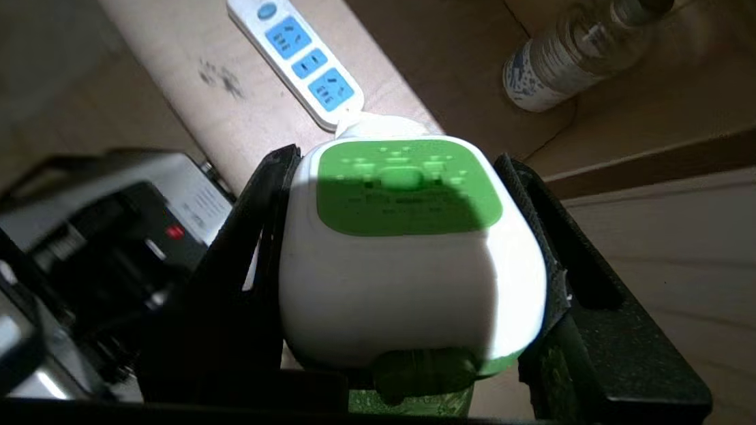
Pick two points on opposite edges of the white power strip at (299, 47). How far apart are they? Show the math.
True size ≈ 5.9 cm
Endpoints: (274, 69), (316, 34)
Apparent size = √((316 - 274)² + (69 - 34)²) = 55 px
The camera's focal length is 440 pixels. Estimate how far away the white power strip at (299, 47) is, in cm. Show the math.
Distance = focal length × true size / apparent size = 440 × 5.9 / 55 = 47.2 cm
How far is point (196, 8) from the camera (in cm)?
47.1
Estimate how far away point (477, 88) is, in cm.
49.5
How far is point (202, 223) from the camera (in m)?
0.972
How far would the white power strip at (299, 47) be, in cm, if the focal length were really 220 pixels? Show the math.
Distance = focal length × true size / apparent size = 220 × 5.9 / 55 = 23.6 cm
